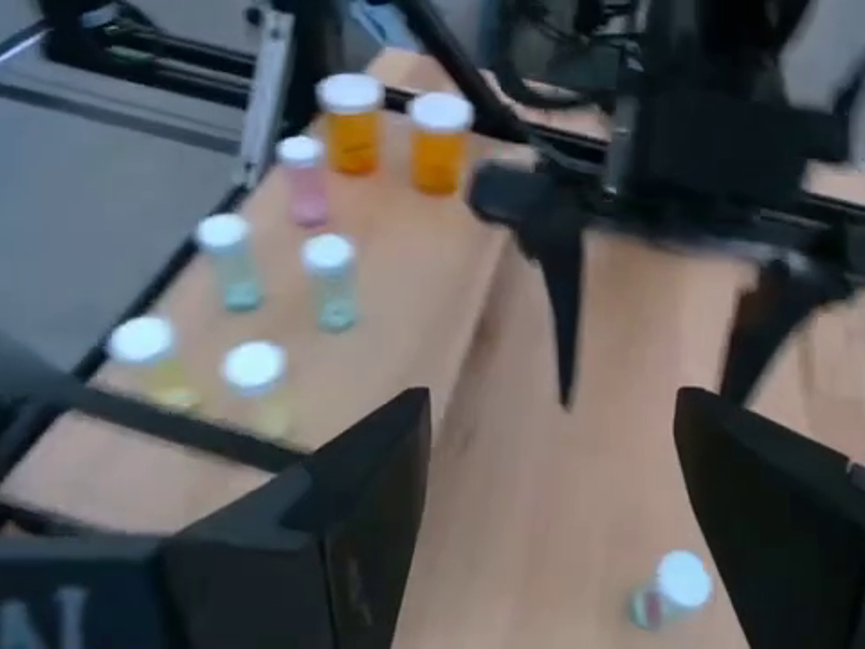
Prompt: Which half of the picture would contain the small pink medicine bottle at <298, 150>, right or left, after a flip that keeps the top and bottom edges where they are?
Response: Right

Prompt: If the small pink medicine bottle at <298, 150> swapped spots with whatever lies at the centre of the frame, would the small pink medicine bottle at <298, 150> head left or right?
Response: Right

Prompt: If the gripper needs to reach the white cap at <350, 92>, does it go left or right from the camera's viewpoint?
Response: Left

